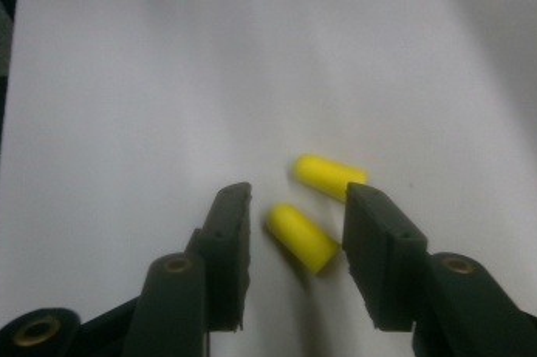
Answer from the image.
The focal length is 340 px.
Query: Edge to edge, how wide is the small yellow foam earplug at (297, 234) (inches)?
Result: Around 0.4 inches
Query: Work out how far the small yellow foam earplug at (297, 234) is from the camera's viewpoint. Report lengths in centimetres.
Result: Around 10.4 centimetres
